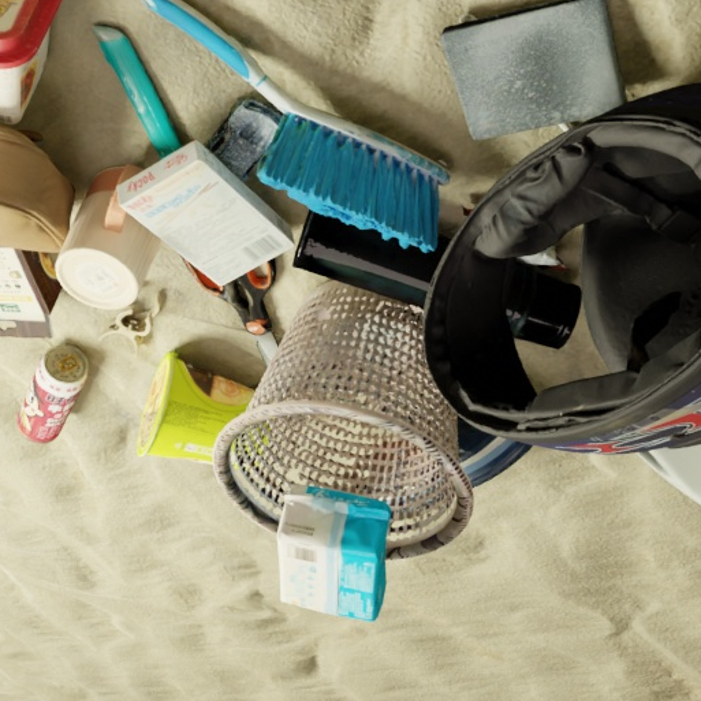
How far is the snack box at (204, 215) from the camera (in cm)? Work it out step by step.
Opposite edges: (149, 166), (258, 267)
True size ≈ 13.0 cm
Size in the image = √((258 − 149)² + (267 − 166)²) = 149 px
Focal length ≈ 1250 px
Depth = focal length × true size ÷ size in the image = 1250 × 13.0 ÷ 149 = 109.1 cm
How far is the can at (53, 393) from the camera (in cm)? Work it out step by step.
Opposite edges: (76, 346), (28, 438)
True size ≈ 11.5 cm
Size in the image = √((76 − 28)² + (438 − 346)²) = 104 px
Depth = focal length × true size ÷ size in the image = 1250 × 11.5 ÷ 104 = 138.2 cm
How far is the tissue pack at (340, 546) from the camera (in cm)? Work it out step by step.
Opposite edges: (334, 490), (334, 615)
True size ≈ 10.8 cm
Size in the image = 615 − 490 = 125 px
Depth = focal length × true size ÷ size in the image = 1250 × 10.8 ÷ 125 = 108.0 cm
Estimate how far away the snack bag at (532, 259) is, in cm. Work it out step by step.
Opposite edges: (463, 211), (564, 268)
True size ≈ 9.8 cm
Size in the image = √((564 − 463)² + (268 − 211)²) = 116 px
Depth = focal length × true size ÷ size in the image = 1250 × 9.8 ÷ 116 = 105.6 cm
